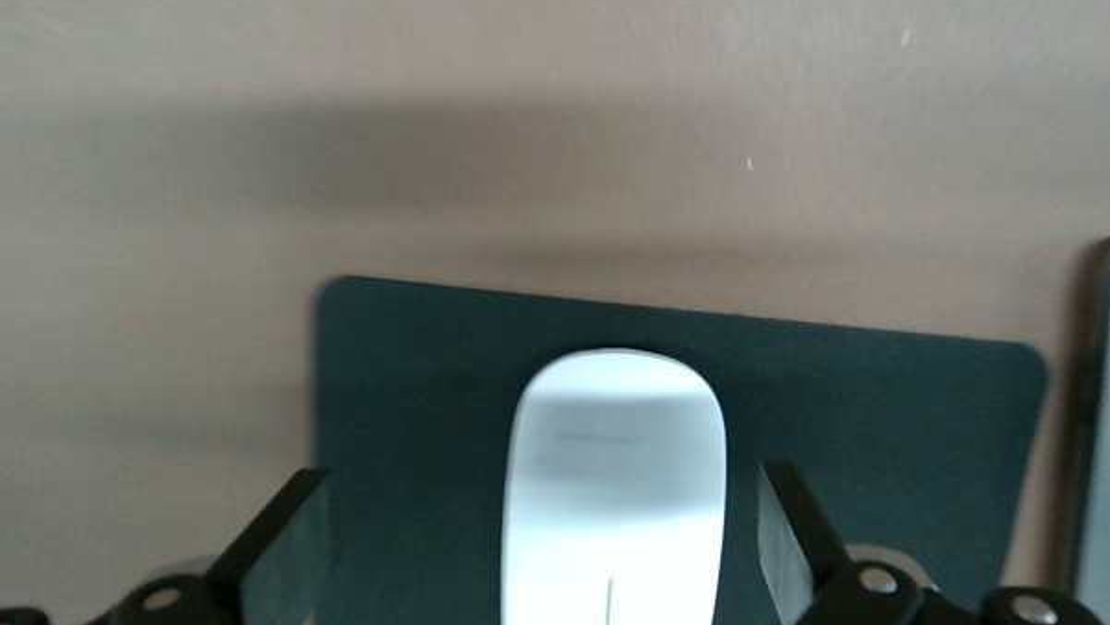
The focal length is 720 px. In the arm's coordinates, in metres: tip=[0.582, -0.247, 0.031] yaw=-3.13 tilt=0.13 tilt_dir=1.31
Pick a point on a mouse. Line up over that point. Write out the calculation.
Mouse: pixel (612, 505)
Spot straight below the gripper: (561, 423)
Offset right in the picture ≈ 0.013 m
Offset up in the picture ≈ -0.023 m
Picture right, in the arm's axes = (cos(yaw), sin(yaw)) = (cos(-3.13), sin(-3.13)) = (-1.000, -0.012)
Picture up, in the arm's axes = (-sin(yaw), cos(yaw)) = (0.012, -1.000)
Move = offset right * picture right + offset up * picture up = 0.013 * (-1.000, -0.012) + (-0.023) * (0.012, -1.000) = (-0.013, 0.023) m
Goal = tip + move = (0.582, -0.247) + (-0.013, 0.023) = (0.569, -0.224) m
Length of the move = sqrt((-0.013)^2 + 0.023^2) = 0.026 m
Lined up already (within 0.02 m)? 0.026 >= 0.02, so no
